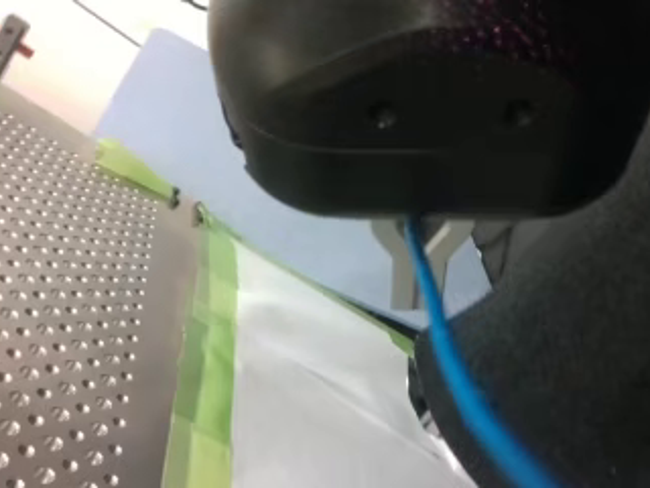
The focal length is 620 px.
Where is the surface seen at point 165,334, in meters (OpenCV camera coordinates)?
(-0.109, 0.062, 0.432)

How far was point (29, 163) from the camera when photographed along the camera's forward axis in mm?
514

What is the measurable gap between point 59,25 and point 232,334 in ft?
2.385

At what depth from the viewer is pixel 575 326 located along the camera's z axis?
62.1 cm

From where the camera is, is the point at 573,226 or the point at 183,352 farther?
the point at 573,226

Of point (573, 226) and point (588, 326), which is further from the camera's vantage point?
point (573, 226)

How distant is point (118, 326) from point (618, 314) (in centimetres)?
46.2

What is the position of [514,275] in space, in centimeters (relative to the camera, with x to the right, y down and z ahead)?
(23.6, 3.9, 75.4)

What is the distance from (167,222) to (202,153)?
0.266m

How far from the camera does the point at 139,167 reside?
63.6 centimetres

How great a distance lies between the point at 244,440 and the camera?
1.287ft

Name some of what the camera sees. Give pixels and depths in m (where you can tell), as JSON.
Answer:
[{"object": "dark rounded casing", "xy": [431, 149]}, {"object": "blue-grey board", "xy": [185, 153], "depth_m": 0.820}]

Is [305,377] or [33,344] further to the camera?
[305,377]

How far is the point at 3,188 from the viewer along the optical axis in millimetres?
459

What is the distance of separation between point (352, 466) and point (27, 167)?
1.123 feet

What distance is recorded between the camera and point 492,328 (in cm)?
71.2

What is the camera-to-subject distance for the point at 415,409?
664 mm

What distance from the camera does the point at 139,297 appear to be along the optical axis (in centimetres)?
44.9
